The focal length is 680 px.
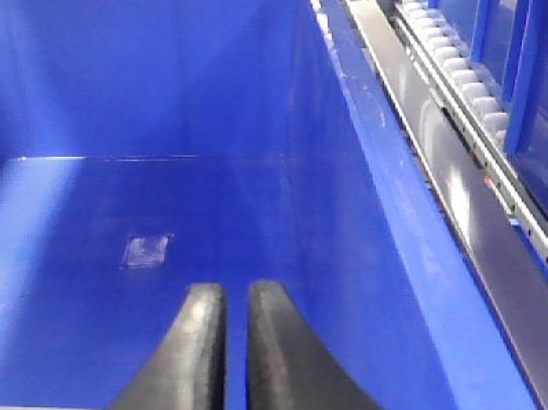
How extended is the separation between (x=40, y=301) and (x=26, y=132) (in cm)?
20.0

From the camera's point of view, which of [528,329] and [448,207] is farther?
[448,207]

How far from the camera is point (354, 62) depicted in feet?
1.138

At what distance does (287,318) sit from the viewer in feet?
0.335

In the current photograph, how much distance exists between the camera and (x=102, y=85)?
1.823 feet

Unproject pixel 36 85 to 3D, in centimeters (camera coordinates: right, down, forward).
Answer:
(-19.8, -9.9, 55.2)

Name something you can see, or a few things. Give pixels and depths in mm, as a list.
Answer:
- bin (68,62): 543 mm

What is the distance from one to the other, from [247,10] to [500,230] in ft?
0.820

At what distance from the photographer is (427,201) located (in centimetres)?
23.6

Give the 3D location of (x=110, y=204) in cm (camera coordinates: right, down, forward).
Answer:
(-12.9, 0.0, 53.1)

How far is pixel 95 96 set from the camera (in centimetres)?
56.0

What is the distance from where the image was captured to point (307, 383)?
0.085 meters

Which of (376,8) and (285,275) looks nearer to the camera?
(285,275)

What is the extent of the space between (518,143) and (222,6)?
0.882 feet

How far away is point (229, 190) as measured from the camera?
0.548 m

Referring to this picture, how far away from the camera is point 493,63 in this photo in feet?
2.302

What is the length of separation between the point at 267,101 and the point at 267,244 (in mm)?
142

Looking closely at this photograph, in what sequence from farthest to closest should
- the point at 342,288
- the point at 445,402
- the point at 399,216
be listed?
the point at 342,288
the point at 399,216
the point at 445,402
